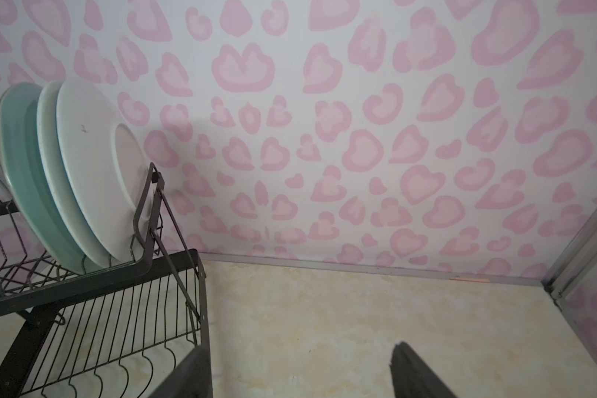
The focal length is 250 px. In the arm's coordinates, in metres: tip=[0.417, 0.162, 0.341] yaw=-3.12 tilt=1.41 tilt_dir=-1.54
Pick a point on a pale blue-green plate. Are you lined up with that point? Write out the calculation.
Pale blue-green plate: pixel (19, 154)
Spot straight below the gripper: below the picture
Gap right in the picture ≈ -0.230 m
Gap up in the picture ≈ 0.145 m
Picture right, in the arm's axes = (cos(yaw), sin(yaw)) = (cos(-3.12), sin(-3.12)) = (-1.000, -0.022)
Picture up, in the arm's axes = (-sin(yaw), cos(yaw)) = (0.022, -1.000)
Move = gap right · picture right + gap up · picture up = -0.230 · (-1.000, -0.022) + 0.145 · (0.022, -1.000) = (0.233, -0.140) m
Target = tip + move = (0.417, 0.162) + (0.233, -0.140) = (0.650, 0.022) m
Distance to move = √(0.233² + (-0.140)²) = 0.272 m
Lined up (within 0.02 m)? 0.272 ≥ 0.02, so no
